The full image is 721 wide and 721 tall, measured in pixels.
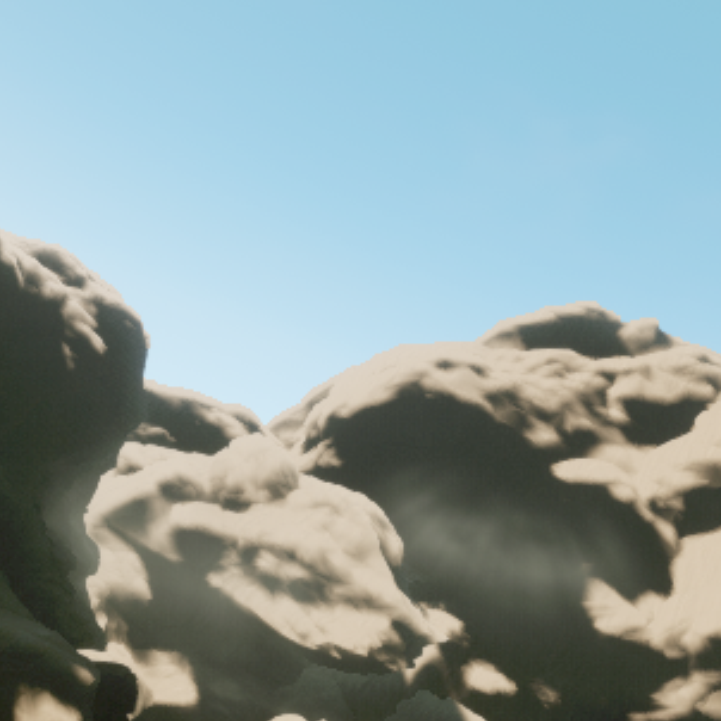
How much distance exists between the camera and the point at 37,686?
32.6m

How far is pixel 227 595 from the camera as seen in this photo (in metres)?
70.8

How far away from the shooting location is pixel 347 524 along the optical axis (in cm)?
7706

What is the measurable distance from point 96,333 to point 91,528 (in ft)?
88.7

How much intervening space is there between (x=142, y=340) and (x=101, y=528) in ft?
81.7

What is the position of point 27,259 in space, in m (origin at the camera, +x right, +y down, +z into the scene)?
(-23.34, -6.57, 53.39)

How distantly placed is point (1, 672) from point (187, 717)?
113ft

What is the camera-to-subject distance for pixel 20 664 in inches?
1308

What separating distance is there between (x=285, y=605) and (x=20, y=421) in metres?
31.8

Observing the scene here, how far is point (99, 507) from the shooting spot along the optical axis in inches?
2968

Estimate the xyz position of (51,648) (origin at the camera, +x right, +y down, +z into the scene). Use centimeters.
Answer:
(-1507, 1409, 3456)

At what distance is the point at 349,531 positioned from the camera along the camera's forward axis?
250 feet

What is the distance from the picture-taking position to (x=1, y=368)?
46905mm

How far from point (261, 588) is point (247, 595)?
1.53 m

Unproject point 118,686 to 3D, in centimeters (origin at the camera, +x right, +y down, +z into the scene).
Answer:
(-1481, 1996, 4319)

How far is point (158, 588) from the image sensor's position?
242 feet

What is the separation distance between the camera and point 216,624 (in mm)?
71673
